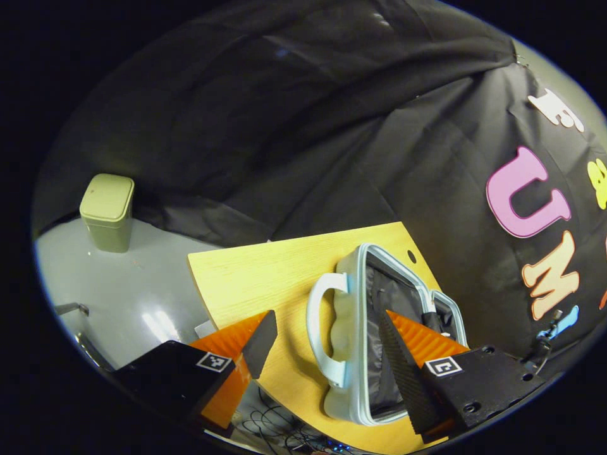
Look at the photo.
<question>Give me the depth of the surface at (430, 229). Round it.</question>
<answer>65 cm</answer>
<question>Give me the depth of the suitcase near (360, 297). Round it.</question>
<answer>20 cm</answer>
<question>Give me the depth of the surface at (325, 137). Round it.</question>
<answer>64 cm</answer>
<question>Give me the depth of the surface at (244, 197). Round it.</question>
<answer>75 cm</answer>
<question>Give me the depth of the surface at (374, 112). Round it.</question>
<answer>58 cm</answer>
